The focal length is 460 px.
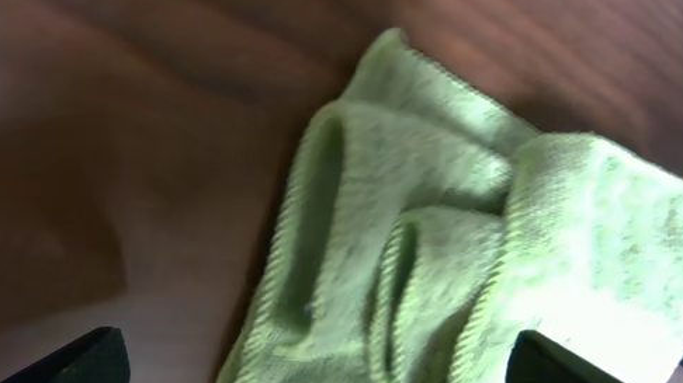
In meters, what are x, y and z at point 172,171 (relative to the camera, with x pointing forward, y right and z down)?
(0.110, -0.042, -0.005)

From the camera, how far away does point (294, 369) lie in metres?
0.127

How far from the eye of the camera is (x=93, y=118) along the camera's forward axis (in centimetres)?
9.9

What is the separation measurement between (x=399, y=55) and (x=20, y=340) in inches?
4.84

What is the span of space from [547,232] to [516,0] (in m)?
0.084

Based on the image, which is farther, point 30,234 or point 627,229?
point 627,229

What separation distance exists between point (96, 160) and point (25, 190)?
0.051 feet

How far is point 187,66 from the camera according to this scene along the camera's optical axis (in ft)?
0.355

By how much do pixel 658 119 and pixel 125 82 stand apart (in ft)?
0.803

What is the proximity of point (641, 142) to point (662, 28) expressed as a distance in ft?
0.175

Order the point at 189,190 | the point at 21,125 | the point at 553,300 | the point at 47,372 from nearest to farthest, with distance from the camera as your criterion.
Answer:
1. the point at 47,372
2. the point at 21,125
3. the point at 189,190
4. the point at 553,300

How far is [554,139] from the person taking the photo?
0.149 meters

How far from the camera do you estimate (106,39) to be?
98mm

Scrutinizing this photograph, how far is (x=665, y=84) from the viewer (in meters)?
0.231

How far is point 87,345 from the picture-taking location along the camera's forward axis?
0.260 feet

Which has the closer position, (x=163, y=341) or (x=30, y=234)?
(x=30, y=234)

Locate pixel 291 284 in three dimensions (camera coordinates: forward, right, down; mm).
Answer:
(125, -14, 25)

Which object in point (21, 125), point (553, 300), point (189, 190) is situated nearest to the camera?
point (21, 125)

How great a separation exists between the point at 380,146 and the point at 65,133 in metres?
0.075

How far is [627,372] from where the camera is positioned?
0.160 m

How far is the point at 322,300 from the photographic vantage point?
12.1 centimetres

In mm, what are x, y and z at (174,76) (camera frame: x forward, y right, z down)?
(107, -40, -28)

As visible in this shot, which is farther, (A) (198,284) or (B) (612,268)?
(B) (612,268)
